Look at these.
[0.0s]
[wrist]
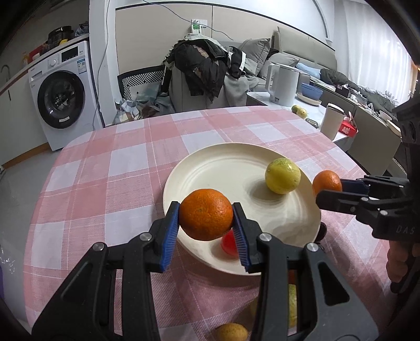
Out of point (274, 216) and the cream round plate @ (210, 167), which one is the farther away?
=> cream round plate @ (210, 167)
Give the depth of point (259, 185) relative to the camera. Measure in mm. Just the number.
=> 252
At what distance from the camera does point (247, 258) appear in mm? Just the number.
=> 67
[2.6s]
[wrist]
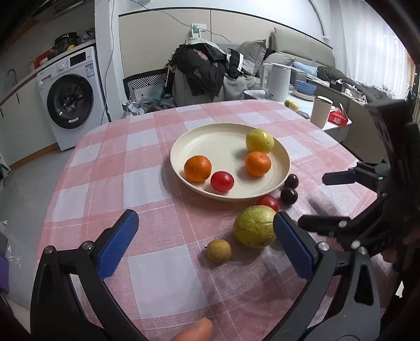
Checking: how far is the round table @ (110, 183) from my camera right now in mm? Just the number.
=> 279
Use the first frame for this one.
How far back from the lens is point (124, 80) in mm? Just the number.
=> 1517
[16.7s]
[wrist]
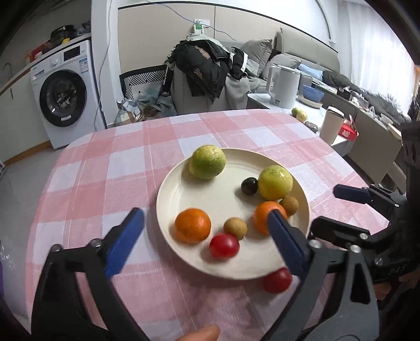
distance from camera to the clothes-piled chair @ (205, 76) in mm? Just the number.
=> 1015
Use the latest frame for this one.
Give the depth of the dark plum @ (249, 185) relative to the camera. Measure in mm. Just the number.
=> 243
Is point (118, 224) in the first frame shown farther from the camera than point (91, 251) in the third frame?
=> Yes.
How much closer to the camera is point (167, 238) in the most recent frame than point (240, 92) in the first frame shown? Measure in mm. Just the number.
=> 1083
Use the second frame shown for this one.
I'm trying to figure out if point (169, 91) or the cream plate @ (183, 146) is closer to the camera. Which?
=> cream plate @ (183, 146)
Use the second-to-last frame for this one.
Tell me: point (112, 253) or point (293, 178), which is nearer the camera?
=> point (112, 253)
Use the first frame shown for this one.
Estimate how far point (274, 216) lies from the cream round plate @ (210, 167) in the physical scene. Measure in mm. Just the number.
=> 132
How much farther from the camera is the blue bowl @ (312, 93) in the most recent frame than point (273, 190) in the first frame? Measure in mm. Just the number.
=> 709
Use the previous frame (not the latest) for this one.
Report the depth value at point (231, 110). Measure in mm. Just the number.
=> 519
